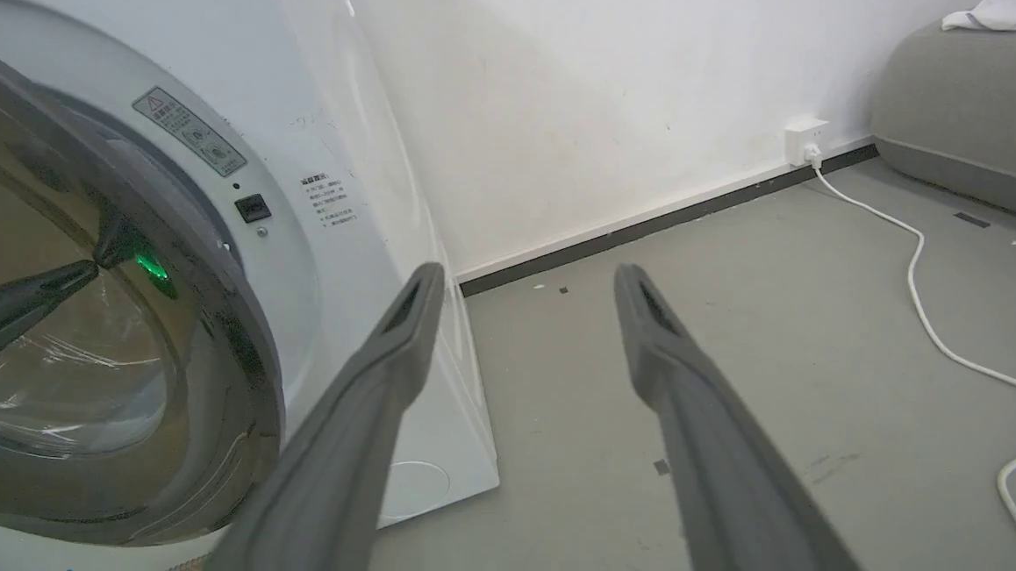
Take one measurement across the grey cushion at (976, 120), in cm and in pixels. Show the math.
True size ≈ 32.3 cm
Opposite edges: (976, 31), (976, 199)
Size in the image = 199 - 31 = 168 px
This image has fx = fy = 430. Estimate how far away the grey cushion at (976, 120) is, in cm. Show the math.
Depth = focal length × true size / size in the image = 430 × 32.3 / 168 = 82.7 cm
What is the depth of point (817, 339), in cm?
69.2
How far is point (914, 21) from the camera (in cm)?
97.1
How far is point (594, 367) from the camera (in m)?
0.77
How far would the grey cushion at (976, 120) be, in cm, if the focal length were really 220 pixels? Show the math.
Depth = focal length × true size / size in the image = 220 × 32.3 / 168 = 42.3 cm
